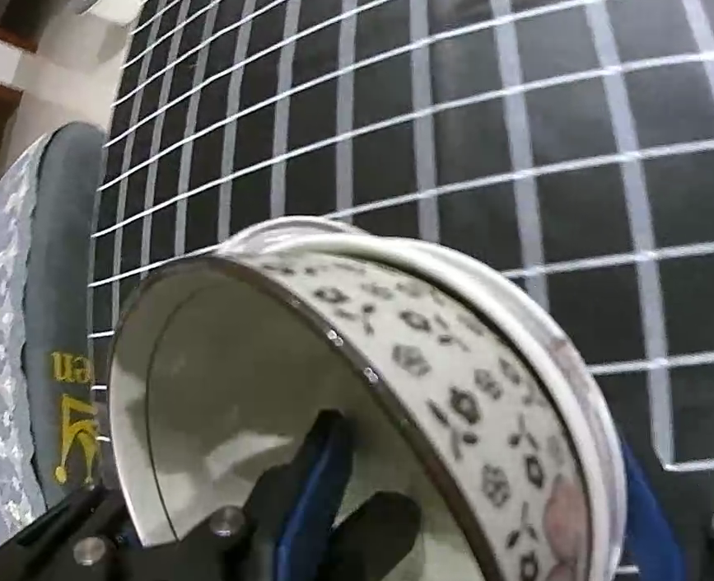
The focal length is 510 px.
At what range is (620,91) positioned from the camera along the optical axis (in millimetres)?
220

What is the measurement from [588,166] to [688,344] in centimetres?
10.2

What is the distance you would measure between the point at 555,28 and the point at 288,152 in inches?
7.58

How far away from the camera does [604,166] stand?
0.733 feet

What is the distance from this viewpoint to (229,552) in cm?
7.5

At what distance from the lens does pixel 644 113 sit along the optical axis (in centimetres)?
21.3

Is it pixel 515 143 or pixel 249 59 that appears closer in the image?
pixel 515 143

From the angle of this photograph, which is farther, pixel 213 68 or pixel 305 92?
pixel 213 68

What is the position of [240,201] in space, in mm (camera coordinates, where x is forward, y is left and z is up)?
(363, 88, 64)

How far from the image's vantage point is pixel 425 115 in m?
0.282

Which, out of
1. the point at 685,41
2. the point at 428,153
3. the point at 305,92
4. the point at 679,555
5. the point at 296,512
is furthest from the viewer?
the point at 305,92

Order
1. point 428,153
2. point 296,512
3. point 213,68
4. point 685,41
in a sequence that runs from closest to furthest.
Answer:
point 296,512 → point 685,41 → point 428,153 → point 213,68

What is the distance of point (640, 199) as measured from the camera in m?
0.212

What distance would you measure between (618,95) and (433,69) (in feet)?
0.371

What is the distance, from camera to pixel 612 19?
8.80 inches

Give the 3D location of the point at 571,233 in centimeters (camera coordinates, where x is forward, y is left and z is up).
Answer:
(23.1, -10.5, 2.9)

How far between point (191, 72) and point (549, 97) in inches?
13.25

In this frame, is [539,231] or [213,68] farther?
[213,68]

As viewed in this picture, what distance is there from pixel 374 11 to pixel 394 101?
3.22 inches

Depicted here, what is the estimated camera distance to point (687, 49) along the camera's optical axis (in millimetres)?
199

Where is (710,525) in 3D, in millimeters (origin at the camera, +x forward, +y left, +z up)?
(64, -59, -42)

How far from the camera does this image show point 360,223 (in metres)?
0.300

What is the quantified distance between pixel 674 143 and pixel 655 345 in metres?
0.101
